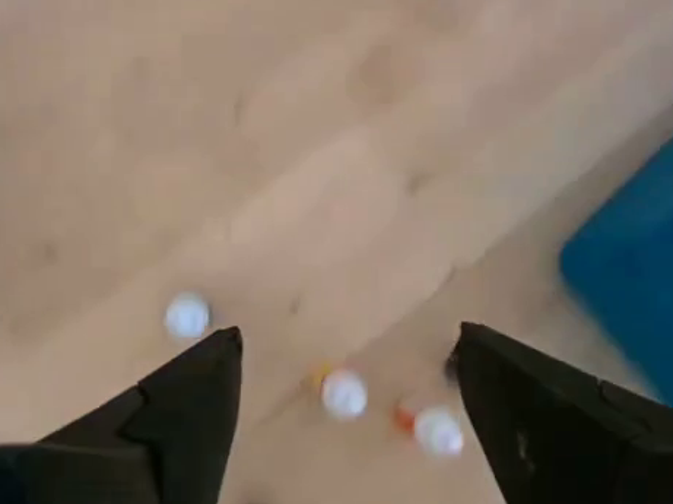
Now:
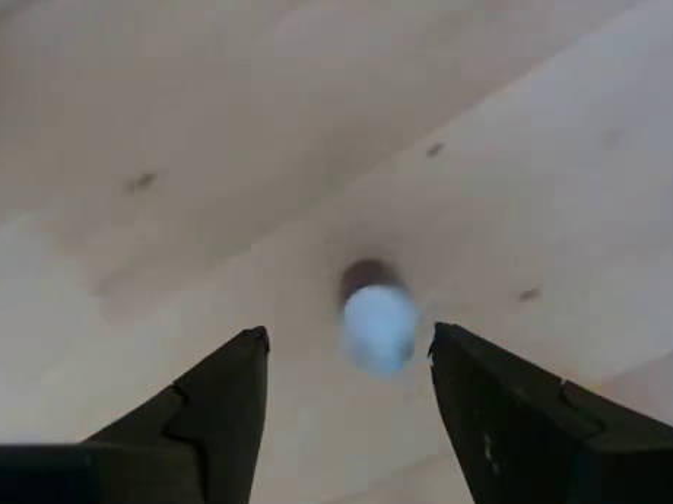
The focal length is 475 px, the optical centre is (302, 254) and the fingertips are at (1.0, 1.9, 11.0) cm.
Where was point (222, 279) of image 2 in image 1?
[93, 314]
